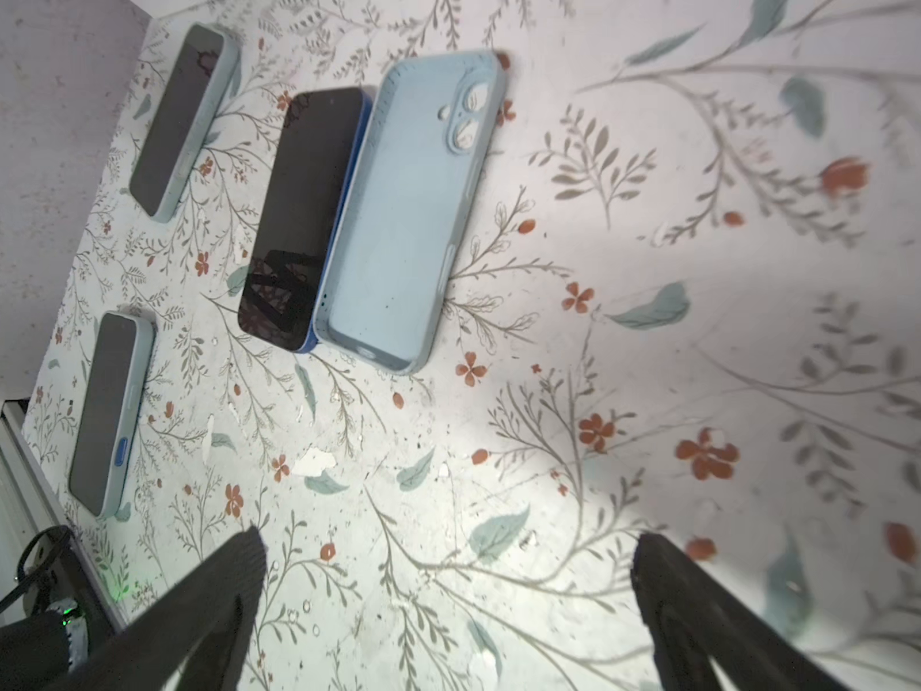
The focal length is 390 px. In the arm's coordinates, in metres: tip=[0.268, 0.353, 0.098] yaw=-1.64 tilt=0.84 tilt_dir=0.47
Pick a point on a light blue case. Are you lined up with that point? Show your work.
Light blue case: pixel (410, 195)
Where the gripper would land if lowered vertically: (535, 506)
Gap right in the image ≈ -0.055 m
Gap up in the image ≈ 0.141 m
Image right, in the arm's axes = (cos(yaw), sin(yaw)) = (cos(-1.64), sin(-1.64)) = (-0.069, -0.998)
Image up, in the arm's axes = (-sin(yaw), cos(yaw)) = (0.998, -0.069)
Move = gap right * image right + gap up * image up = -0.055 * (-0.069, -0.998) + 0.141 * (0.998, -0.069) = (0.145, 0.045) m
Goal = tip + move = (0.268, 0.353) + (0.145, 0.045) = (0.413, 0.398) m
Distance to move = sqrt(0.145^2 + 0.045^2) = 0.152 m
Lined up (within 0.02 m)? 0.152 >= 0.02, so no
